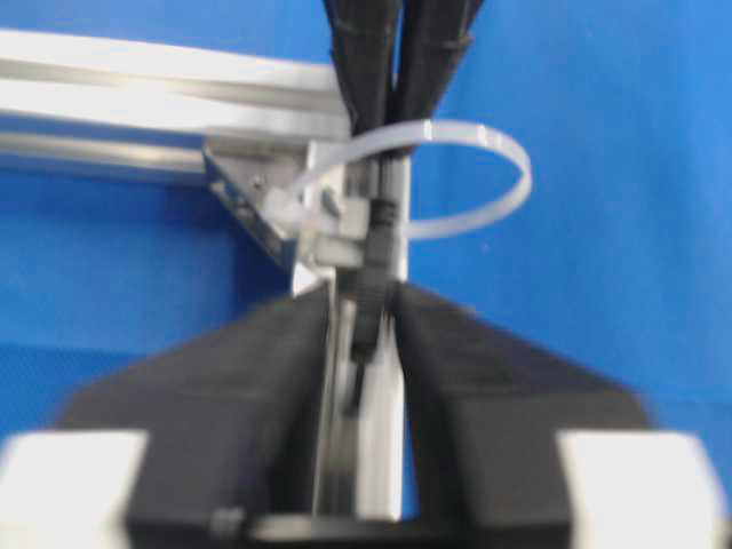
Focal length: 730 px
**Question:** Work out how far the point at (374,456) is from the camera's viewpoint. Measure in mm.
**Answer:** The camera is 164 mm from the point at (374,456).

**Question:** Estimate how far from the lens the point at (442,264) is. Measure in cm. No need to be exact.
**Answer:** 22 cm from the camera.

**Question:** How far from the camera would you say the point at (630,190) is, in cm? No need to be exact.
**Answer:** I'd estimate 24 cm.

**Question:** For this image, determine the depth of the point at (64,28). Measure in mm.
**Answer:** That's 250 mm.

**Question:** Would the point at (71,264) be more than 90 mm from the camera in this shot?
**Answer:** yep

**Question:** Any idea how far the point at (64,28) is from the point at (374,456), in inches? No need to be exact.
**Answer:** Roughly 7 in in a straight line.

